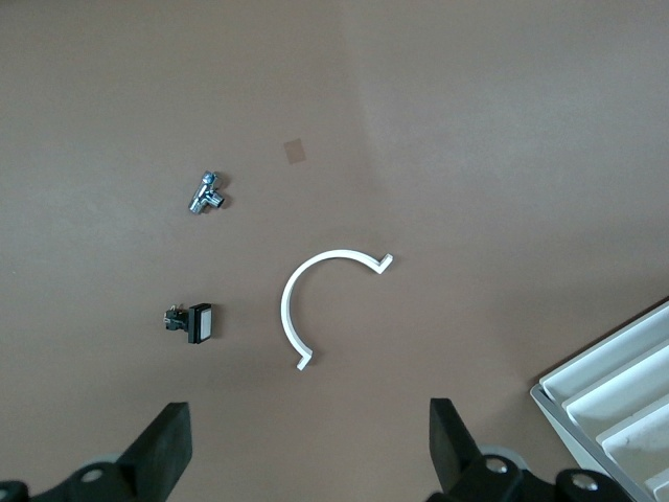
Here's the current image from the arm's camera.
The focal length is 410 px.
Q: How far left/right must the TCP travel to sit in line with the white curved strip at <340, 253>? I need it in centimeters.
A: right: 1.3
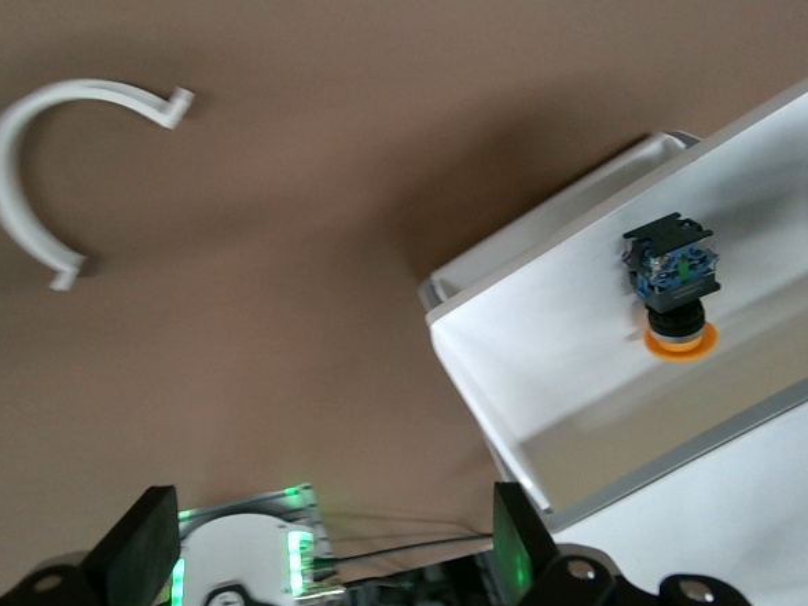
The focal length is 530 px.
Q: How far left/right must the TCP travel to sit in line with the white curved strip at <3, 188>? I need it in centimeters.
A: left: 26.6
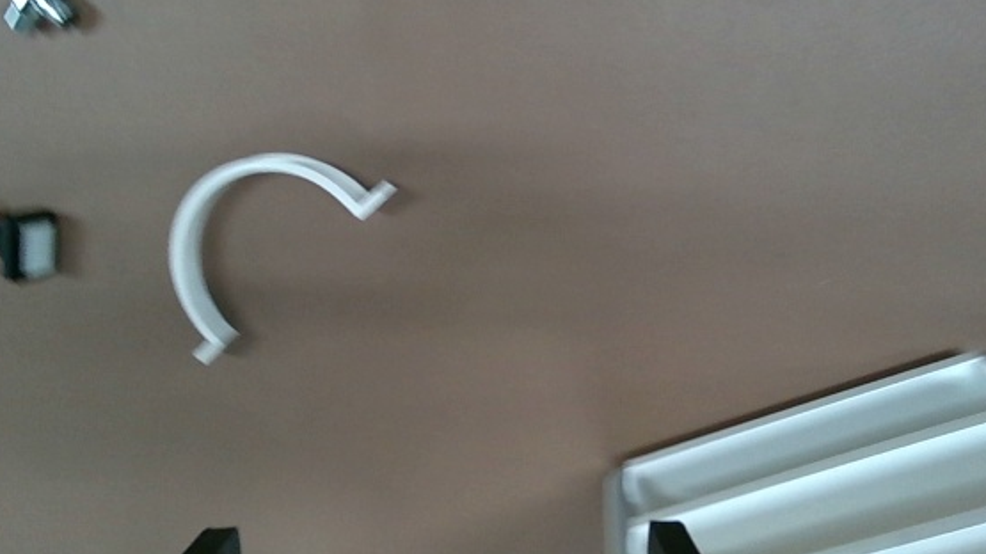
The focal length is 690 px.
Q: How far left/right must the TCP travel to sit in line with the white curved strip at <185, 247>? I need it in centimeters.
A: left: 21.0
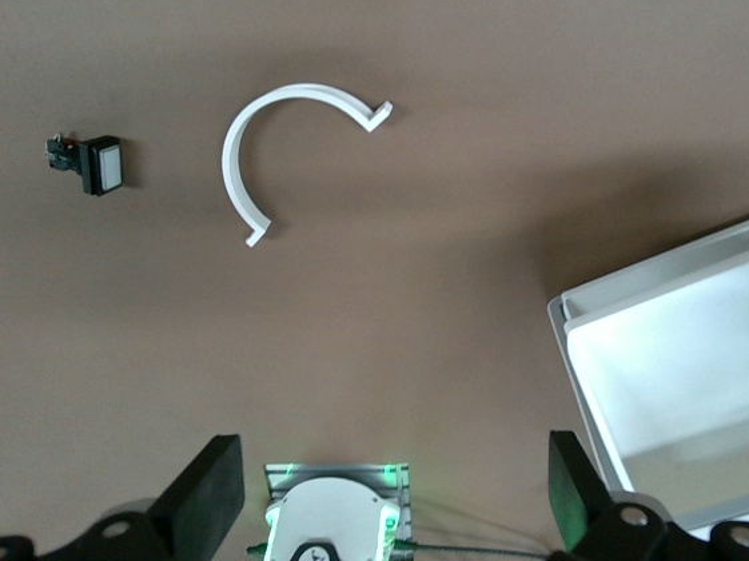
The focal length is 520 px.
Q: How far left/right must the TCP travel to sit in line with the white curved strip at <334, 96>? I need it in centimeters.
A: left: 7.4
